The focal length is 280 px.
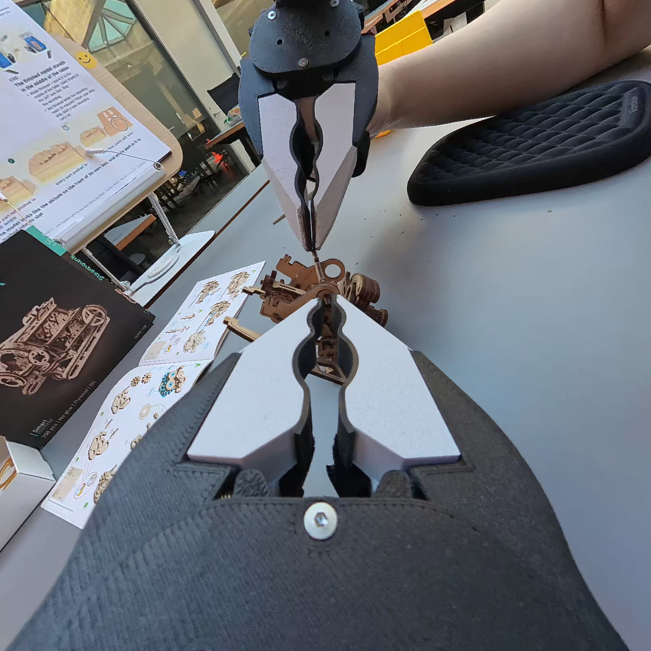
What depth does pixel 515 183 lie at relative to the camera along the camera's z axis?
224 mm

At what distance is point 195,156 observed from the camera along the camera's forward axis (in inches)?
180.97

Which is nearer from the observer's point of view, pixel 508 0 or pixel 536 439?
pixel 536 439

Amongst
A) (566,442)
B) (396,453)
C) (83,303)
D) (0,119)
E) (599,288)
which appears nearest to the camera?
(396,453)

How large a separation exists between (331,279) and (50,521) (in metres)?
0.324

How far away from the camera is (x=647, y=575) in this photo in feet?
0.296

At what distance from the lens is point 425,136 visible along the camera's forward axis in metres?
0.390

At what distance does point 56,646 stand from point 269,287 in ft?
0.500

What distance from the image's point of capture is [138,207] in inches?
176.93

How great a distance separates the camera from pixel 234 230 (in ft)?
1.739

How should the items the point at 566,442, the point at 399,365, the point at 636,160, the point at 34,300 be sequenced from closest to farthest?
the point at 399,365 < the point at 566,442 < the point at 636,160 < the point at 34,300

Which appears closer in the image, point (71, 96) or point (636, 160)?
point (636, 160)

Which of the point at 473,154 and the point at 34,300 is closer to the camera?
the point at 473,154

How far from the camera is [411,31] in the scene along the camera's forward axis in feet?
1.623

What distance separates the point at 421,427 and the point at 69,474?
0.364 meters

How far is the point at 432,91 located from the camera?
0.872 feet

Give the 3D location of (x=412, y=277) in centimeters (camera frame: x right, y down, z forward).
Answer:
(7.1, -3.9, 22.8)

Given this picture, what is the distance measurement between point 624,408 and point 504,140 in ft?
0.813

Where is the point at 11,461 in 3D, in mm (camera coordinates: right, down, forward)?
(-388, 168, 358)

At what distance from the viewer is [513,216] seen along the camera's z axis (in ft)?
0.713

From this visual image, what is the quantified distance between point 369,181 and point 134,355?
0.398 meters

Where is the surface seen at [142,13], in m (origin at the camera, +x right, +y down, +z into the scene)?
(-2.223, -3.795, 3.453)

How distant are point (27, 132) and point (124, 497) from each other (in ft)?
1.922
